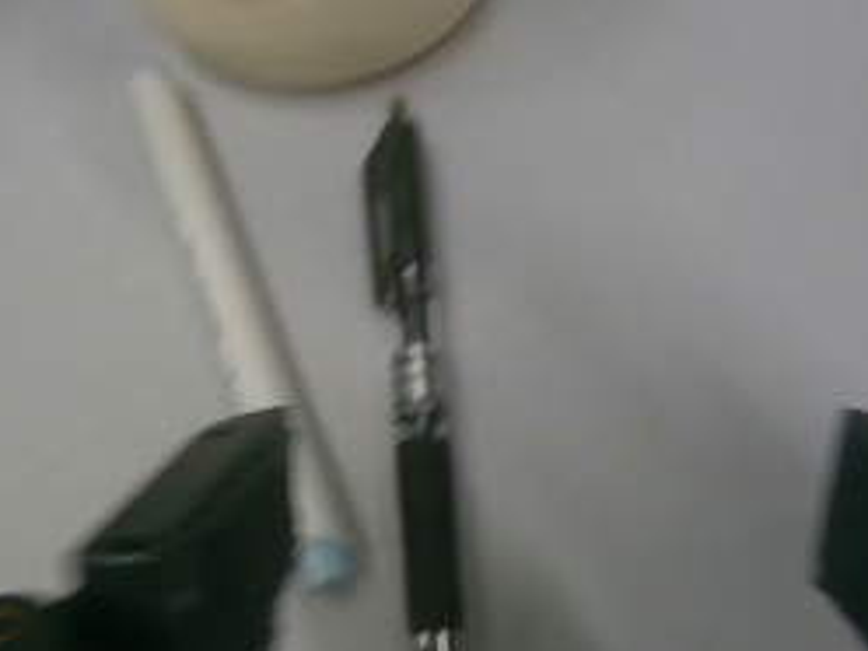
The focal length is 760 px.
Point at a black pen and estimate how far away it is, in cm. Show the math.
Position in the image: (421, 418)
Endpoints: (392, 419), (448, 413)
Size in pixels = √((448 - 392)² + (419 - 413)²) = 56 px
Actual size ≈ 1.2 cm
Distance from the camera = focal length · actual size / size in pixels = 760 · 1.2 / 56 = 16.3 cm
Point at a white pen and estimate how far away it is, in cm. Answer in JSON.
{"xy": [236, 313], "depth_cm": 16.5}
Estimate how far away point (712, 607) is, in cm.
14.9
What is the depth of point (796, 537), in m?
0.154
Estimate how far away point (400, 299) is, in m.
0.169
